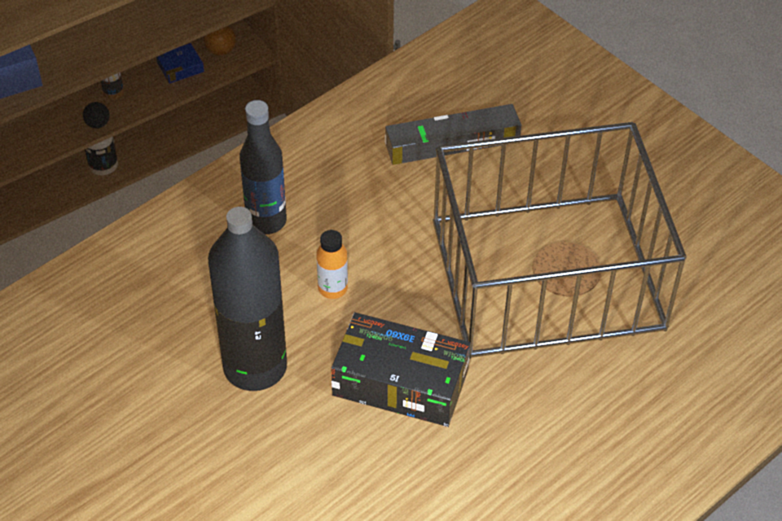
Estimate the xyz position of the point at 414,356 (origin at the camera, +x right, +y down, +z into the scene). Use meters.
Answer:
(0.031, 0.126, 1.988)

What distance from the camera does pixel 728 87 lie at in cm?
357.7

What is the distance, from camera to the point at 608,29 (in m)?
3.698

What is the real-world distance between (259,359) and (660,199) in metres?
0.578

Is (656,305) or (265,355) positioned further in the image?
(656,305)

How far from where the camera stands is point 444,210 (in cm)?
211.8

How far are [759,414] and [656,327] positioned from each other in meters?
0.184

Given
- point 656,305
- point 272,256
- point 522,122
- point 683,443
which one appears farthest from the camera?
point 522,122

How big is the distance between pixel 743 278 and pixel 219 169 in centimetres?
78.8

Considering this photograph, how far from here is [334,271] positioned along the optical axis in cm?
208.1

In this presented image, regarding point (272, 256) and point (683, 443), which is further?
point (683, 443)

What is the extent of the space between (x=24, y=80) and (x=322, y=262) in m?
1.221

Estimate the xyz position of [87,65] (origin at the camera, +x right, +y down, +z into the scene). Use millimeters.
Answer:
(-625, -402, 3112)

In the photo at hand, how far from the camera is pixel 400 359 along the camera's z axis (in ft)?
6.512

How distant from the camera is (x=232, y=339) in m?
1.945

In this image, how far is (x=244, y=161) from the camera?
6.878ft

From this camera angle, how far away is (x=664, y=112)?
7.754 feet
